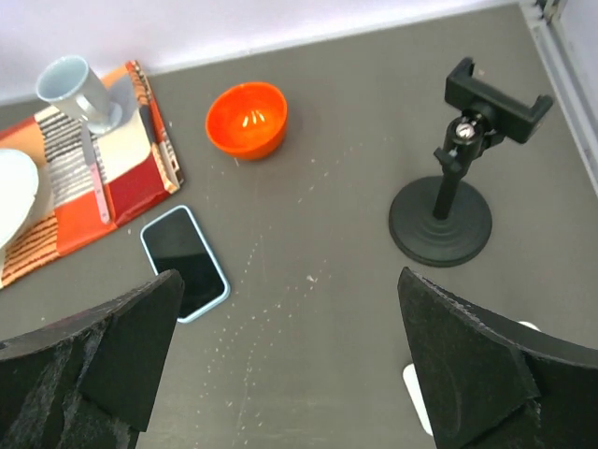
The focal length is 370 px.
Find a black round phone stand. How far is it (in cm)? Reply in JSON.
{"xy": [447, 242], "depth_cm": 40.2}
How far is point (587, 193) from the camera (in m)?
0.407
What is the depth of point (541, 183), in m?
0.422
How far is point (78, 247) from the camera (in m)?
0.519
